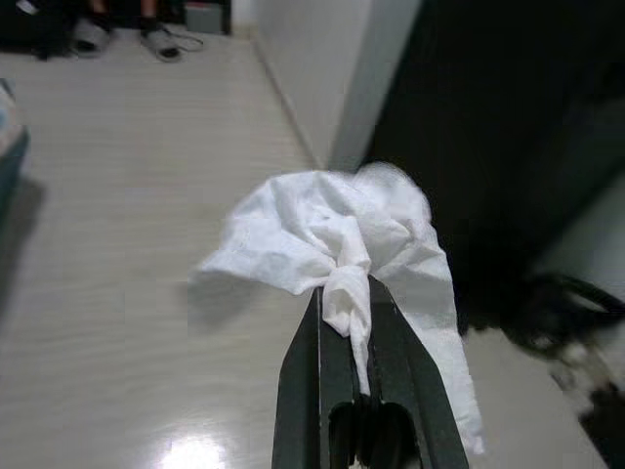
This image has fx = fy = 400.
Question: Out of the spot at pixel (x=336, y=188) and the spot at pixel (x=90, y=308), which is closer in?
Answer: Closer: the spot at pixel (x=336, y=188)

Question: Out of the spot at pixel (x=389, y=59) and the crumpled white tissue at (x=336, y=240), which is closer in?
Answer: Closer: the crumpled white tissue at (x=336, y=240)

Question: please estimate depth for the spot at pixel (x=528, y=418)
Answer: Maybe 0.879 m.

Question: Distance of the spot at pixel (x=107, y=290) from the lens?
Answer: Roughly 0.897 m from the viewpoint.

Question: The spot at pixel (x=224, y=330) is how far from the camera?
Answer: I'd say 0.898 m.

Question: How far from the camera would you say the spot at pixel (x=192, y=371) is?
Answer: 0.842 m, roughly.

